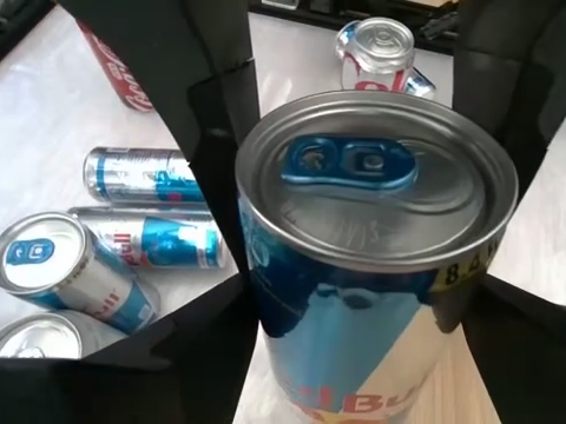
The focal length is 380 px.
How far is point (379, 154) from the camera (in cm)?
7.6
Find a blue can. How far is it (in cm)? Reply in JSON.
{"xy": [131, 176], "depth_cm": 34.4}
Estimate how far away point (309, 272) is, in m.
0.065
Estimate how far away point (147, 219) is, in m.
0.320
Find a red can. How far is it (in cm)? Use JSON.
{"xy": [127, 95], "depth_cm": 41.6}
